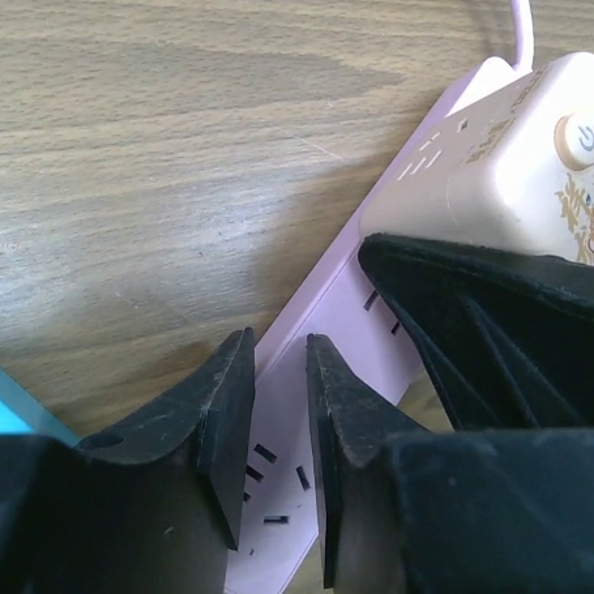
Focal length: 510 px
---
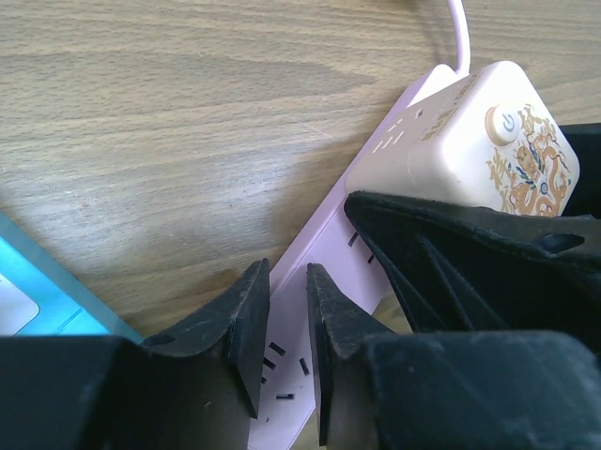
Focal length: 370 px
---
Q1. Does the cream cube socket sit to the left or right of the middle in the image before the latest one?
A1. right

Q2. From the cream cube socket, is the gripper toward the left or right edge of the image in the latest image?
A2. left

